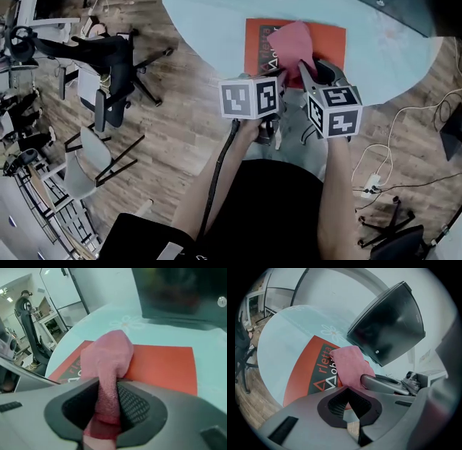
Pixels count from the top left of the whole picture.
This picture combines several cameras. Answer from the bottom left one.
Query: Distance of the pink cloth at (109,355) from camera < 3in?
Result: no
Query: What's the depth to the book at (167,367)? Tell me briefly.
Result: Estimated at 4.8in.
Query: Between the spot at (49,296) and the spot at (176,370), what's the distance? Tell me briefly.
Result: Somewhere around 88.0in.
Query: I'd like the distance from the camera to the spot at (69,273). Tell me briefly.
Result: 24.7in, roughly.
